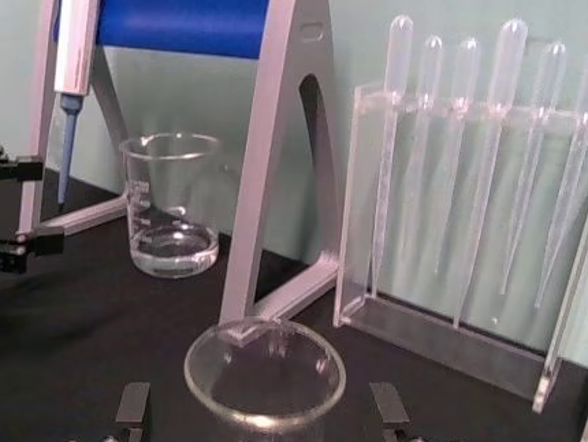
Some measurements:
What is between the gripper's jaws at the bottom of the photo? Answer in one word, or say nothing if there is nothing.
Beaker
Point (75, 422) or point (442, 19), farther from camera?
Point (442, 19)
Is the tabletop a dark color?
Yes, it is black.
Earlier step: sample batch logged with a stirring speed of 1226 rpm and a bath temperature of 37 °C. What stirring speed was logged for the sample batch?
The logged stirring speed was 1226 rpm.
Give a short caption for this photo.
Lab glassware and pipettes on a black bench
